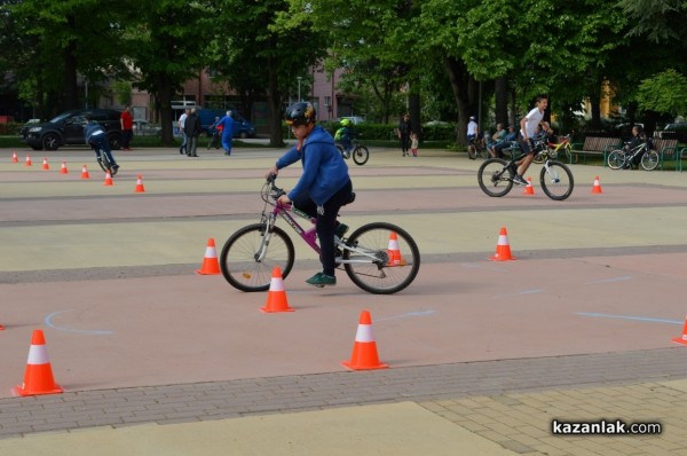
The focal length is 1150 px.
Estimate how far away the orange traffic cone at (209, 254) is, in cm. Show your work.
Opposite edges: (208, 238), (208, 275)
Real span ≈ 37.9 cm
Span in the image = 275 - 238 = 37 px
Depth = focal length · real span / span in the image = 1150 · 37.9 / 37 = 1178.0 cm
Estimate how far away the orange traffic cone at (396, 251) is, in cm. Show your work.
Opposite edges: (392, 232), (397, 266)
Real span ≈ 31.8 cm
Span in the image = √((397 - 392)² + (266 - 232)²) = 34 px
Depth = focal length · real span / span in the image = 1150 · 31.8 / 34 = 1075.6 cm
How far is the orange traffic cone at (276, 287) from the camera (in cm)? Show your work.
Opposite edges: (275, 267), (289, 312)
Real span ≈ 39.8 cm
Span in the image = √((289 - 275)² + (312 - 267)²) = 47 px
Depth = focal length · real span / span in the image = 1150 · 39.8 / 47 = 973.8 cm
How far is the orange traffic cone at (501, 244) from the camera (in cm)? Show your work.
Opposite edges: (502, 227), (510, 260)
Real span ≈ 39.0 cm
Span in the image = √((510 - 502)² + (260 - 227)²) = 34 px
Depth = focal length · real span / span in the image = 1150 · 39.0 / 34 = 1319.1 cm
